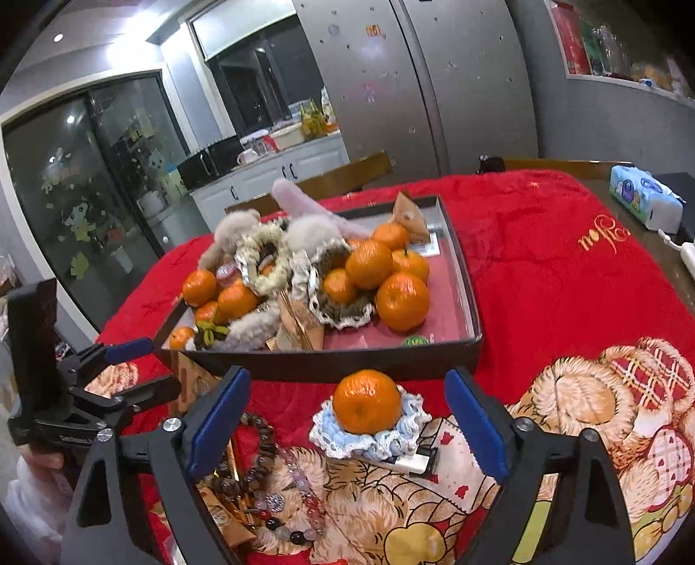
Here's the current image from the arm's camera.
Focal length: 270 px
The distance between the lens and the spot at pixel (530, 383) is 0.135 meters.
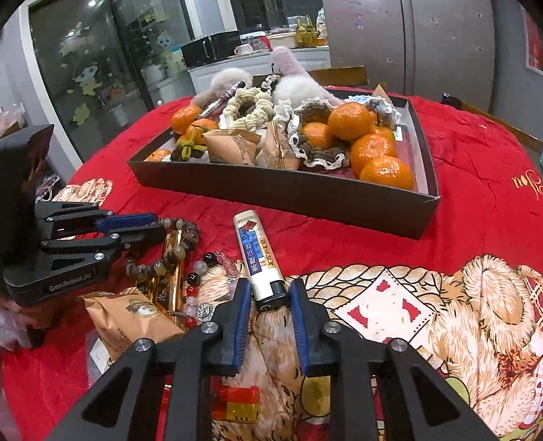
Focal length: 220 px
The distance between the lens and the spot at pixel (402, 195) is 0.116 meters.
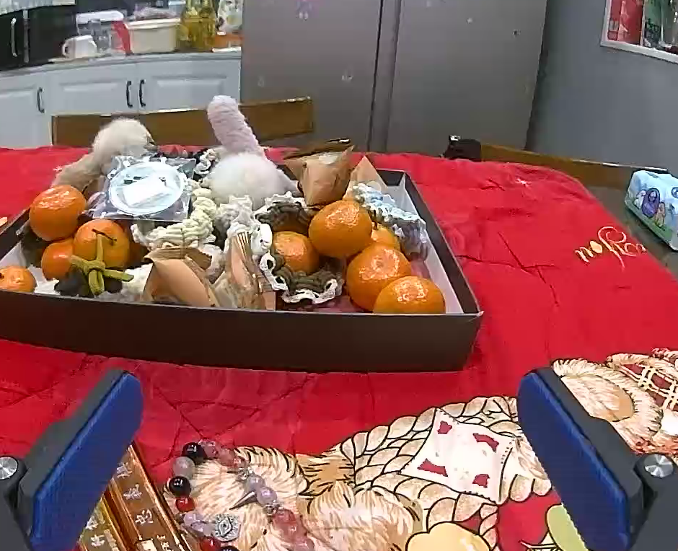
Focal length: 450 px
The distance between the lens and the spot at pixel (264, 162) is 0.299 meters.
